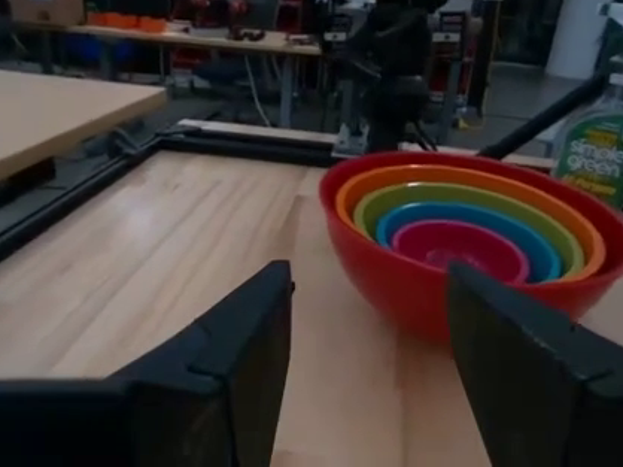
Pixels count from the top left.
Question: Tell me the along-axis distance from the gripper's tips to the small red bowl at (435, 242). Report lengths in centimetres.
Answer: 31.9 centimetres

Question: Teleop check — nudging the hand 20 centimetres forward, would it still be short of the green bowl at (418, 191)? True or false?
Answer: True

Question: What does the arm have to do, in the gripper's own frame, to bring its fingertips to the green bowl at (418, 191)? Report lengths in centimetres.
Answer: 7.3 centimetres right, 10.0 centimetres down, 36.5 centimetres forward

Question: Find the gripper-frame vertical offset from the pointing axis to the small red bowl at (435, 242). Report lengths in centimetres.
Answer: 13.5 centimetres down

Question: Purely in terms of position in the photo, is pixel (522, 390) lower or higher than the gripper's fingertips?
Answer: Lower

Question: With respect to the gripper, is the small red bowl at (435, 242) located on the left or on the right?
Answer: Right

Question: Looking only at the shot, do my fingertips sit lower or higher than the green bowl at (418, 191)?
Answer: Lower

